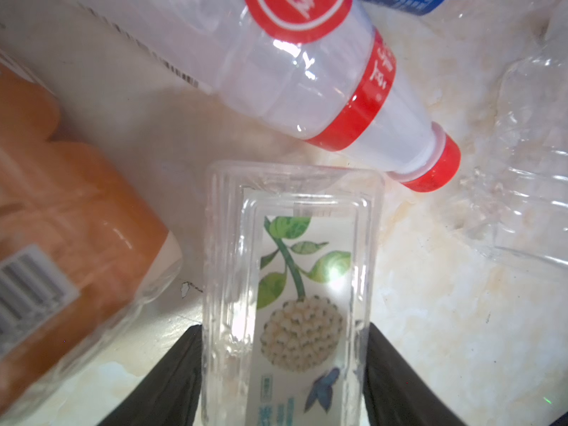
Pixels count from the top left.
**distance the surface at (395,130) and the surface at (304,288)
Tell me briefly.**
Best guess: 6.8 cm.

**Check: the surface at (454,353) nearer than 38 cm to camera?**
Yes

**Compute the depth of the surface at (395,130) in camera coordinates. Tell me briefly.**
Depth: 9.4 cm.

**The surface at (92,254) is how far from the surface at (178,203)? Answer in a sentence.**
They're about 5.9 cm apart.

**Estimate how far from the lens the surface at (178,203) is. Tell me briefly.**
Maybe 11.1 cm.

